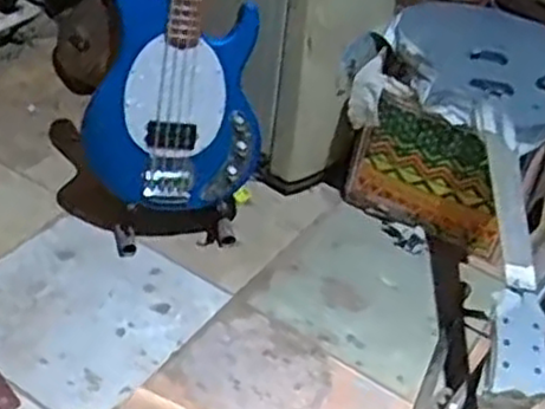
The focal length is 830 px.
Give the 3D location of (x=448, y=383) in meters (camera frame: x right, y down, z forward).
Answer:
(0.281, 0.288, 1.339)

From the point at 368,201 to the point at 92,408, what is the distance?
2.338ft

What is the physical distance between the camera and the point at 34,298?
1.428 m

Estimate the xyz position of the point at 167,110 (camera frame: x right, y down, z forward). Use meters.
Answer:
(-0.188, -0.167, 1.462)

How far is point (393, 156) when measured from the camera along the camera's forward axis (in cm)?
160.9

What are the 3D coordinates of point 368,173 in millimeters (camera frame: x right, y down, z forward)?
(189, -62, 1665)

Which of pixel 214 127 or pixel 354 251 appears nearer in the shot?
pixel 214 127

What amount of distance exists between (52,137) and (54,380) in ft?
2.150

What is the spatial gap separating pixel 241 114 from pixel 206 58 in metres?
0.130

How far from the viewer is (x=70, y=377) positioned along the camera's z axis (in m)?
1.321

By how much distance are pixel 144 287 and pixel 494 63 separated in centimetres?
75.3

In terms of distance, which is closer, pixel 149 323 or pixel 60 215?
pixel 149 323

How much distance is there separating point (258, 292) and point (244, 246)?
11.9cm

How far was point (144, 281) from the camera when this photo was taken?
1500mm

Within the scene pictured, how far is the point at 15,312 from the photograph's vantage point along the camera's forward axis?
1.401 meters

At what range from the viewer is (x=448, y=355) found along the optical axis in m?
1.436

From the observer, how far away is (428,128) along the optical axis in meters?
1.522

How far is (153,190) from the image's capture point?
152.3cm

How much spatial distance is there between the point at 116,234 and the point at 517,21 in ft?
2.936

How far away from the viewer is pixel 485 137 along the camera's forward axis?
143.7 centimetres
